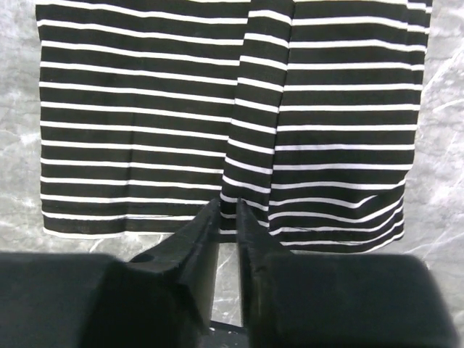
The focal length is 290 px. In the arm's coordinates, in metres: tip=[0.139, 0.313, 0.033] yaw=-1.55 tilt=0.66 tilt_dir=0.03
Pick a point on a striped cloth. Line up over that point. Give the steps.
Striped cloth: at (276, 104)
Going straight down, the gripper lands at: (228, 203)
Gap right in the picture ≈ 0.025 m
Gap up in the picture ≈ 0.052 m
Picture right, in the arm's axes = (cos(yaw), sin(yaw)) = (cos(-1.55), sin(-1.55)) = (0.021, -1.000)
Picture up, in the arm's axes = (-sin(yaw), cos(yaw)) = (1.000, 0.021)
Move = gap right × picture right + gap up × picture up = 0.025 × (0.021, -1.000) + 0.052 × (1.000, 0.021) = (0.053, -0.024) m
Target = tip + move = (0.139, 0.313) + (0.053, -0.024) = (0.192, 0.289) m
Length of the move = √(0.053² + (-0.024)²) = 0.058 m
Lined up already (within 0.02 m)? 0.058 ≥ 0.02, so no
